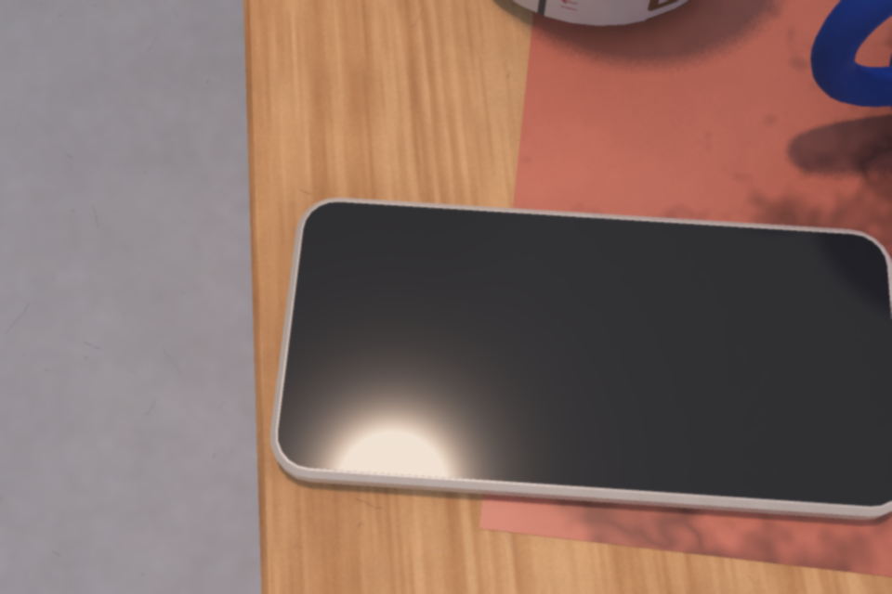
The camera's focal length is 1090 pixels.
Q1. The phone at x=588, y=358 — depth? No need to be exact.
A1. 26 centimeters

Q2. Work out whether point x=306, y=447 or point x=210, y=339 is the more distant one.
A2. Point x=210, y=339

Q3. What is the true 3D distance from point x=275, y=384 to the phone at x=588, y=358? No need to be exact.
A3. 8 centimeters

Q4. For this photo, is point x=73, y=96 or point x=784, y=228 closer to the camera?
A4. Point x=784, y=228

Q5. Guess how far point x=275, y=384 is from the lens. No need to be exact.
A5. 27 centimeters

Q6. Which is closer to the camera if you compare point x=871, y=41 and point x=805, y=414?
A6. Point x=805, y=414

